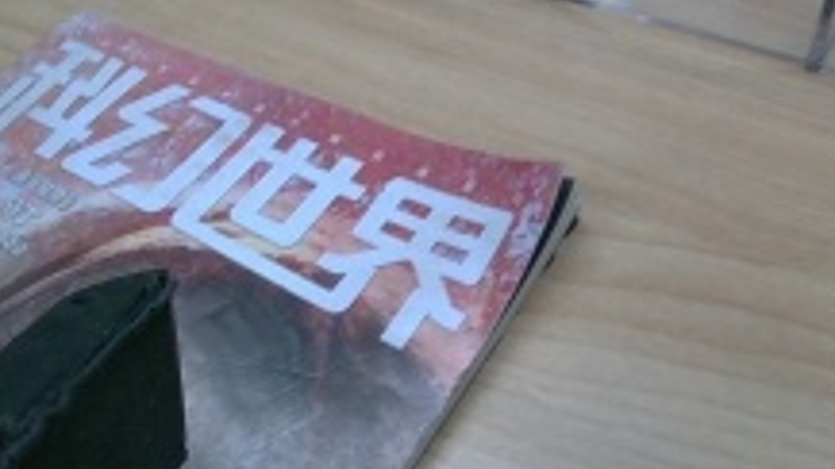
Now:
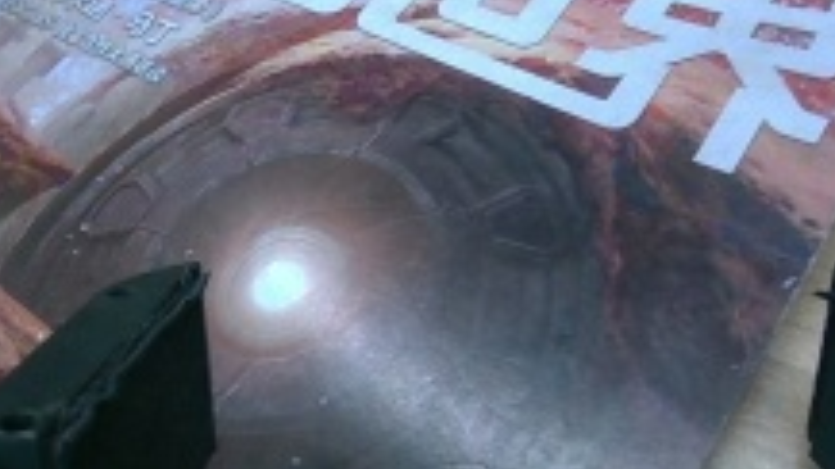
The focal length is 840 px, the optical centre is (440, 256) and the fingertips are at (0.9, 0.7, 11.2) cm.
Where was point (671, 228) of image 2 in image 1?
[357, 387]
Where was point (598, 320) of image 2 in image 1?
[300, 450]
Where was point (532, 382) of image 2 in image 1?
out of view
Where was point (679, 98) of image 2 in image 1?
[378, 292]
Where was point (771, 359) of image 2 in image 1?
out of view
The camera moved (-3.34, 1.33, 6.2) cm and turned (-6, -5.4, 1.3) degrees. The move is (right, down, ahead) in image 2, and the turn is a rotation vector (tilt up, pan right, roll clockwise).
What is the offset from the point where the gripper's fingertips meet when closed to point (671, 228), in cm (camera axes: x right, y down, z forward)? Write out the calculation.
In image 1: (357, 387)
Lens distortion: small
With the camera's turn undone = (357, 387) rotated by (6, 5.4, -1.3) degrees = (439, 298)
Parallax in x = 439 − 671 = -232 px
Pixels from centre = 439 − 440 = -1 px
Depth = (focal length × move right − pixels from centre × move ahead) ÷ parallax = (840 × (-3.34) − (-1) × 6.2) ÷ (-232) = (-2805.6 − (-6.2)) ÷ (-232) = -2799.4 ÷ (-232) = 12.1 cm
Right of the camera = (x − centre x) × depth ÷ focal length = (671 − 440) × 12.1 ÷ 840 = 3.3 cm
Down from the camera = (y − centre y) × depth ÷ focal length = (228 − 256) × 12.1 ÷ 840 = -0.4 cm
Offset = (right, down, depth) − fingertips = (3.3, -0.4, 12.1) − (0.9, 0.7, 11.2) = (2.4, -1.1, 0.9) cm
Between the fingers? maybe
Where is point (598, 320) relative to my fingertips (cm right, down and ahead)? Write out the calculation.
In image 1: (300, 450)
Lens distortion: small
With the camera's turn undone = (300, 450) rotated by (6, 5.4, -1.3) degrees = (386, 360)
Parallax in x = 386 − 598 = -212 px
Pixels from centre = 386 − 440 = -54 px
Depth = (focal length × move right − pixels from centre × move ahead) ÷ parallax = (840 × (-3.34) − (-54) × 6.2) ÷ (-212) = (-2805.6 − (-334.8)) ÷ (-212) = -2470.8 ÷ (-212) = 11.7 cm
Right of the camera = (x − centre x) × depth ÷ focal length = (598 − 440) × 11.7 ÷ 840 = 2.2 cm
Down from the camera = (y − centre y) × depth ÷ focal length = (320 − 256) × 11.7 ÷ 840 = 0.9 cm
Offset = (right, down, depth) − fingertips = (2.2, 0.9, 11.7) − (0.9, 0.7, 11.2) = (1.3, 0.2, 0.5) cm
Between the fingers? yes
